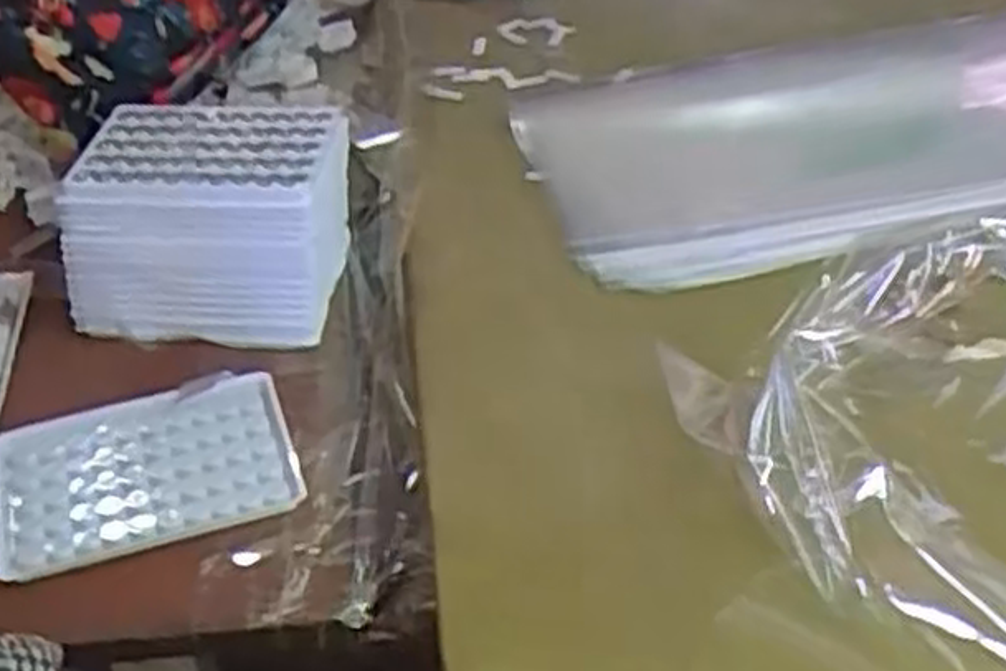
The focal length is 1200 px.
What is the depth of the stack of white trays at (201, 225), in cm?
62.1
